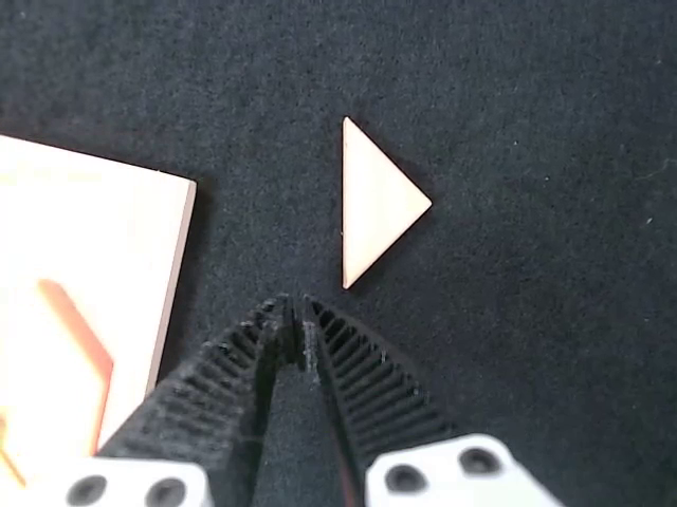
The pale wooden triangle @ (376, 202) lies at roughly one hundred forty-one millimetres from the camera.
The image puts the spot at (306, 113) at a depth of one hundred forty-four millimetres.
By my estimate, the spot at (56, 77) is one hundred forty-one millimetres from the camera.
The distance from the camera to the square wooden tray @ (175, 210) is one hundred forty-three millimetres.
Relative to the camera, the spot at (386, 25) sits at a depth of one hundred forty-four millimetres.
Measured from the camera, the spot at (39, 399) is one hundred forty-two millimetres away.
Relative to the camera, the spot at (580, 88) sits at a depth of one hundred forty-eight millimetres.
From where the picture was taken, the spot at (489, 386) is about one hundred forty-eight millimetres away.
